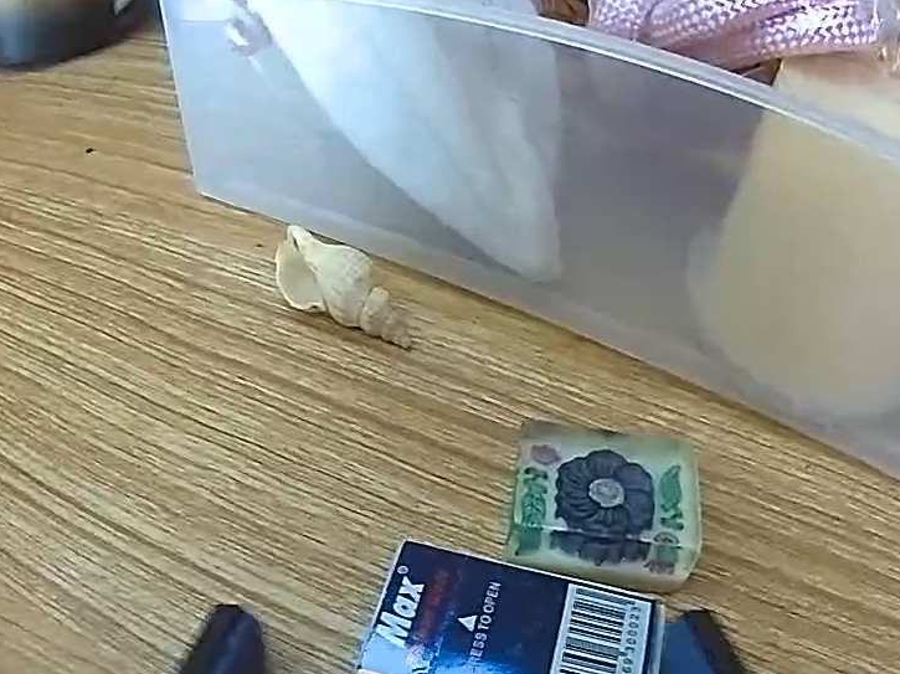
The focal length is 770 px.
To get to the seashell in this view, which way must the dark blue Max box at [509, 660] slide, left or right?
=> left
Which way must the flower tile move to reach the seashell, left or right?
=> left
Picture-wise, does getting the seashell to the dark blue Max box at [509, 660] require moving it down or up?
=> down
Is the width of the seashell shorter than 3 cm?
=> yep
On screen, must the dark blue Max box at [509, 660] move down or up to reach the flower tile?
=> up
